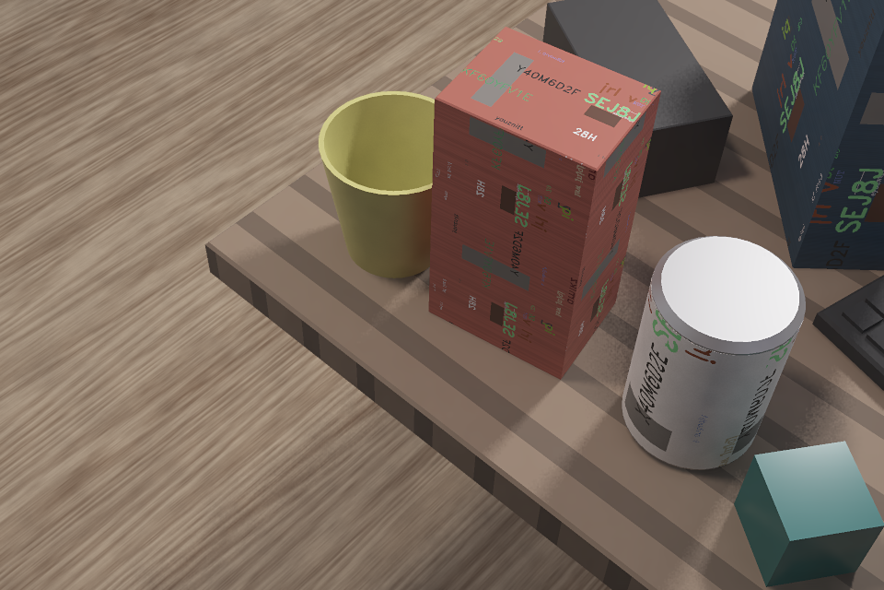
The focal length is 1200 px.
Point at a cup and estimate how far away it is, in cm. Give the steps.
Pixel: (385, 160)
Endpoints: (372, 273), (377, 92)
Span in pixels = sqrt((377 - 372)**2 + (273 - 92)**2) = 181 px
Actual span ~ 10.7 cm
Distance from the camera = focal length * actual span / span in pixels = 1200 * 10.7 / 181 = 70.9 cm
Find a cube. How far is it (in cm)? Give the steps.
Pixel: (807, 513)
Endpoints: (741, 524), (873, 502)
Span in pixels = sqrt((873 - 741)**2 + (524 - 502)**2) = 134 px
Actual span ~ 6.8 cm
Distance from the camera = focal length * actual span / span in pixels = 1200 * 6.8 / 134 = 60.9 cm
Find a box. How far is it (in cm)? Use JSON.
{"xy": [534, 196], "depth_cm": 58.4}
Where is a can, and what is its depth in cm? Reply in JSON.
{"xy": [710, 350], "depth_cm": 55.8}
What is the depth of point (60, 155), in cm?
164.9
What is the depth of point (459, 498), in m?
1.323
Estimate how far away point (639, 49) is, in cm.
77.0
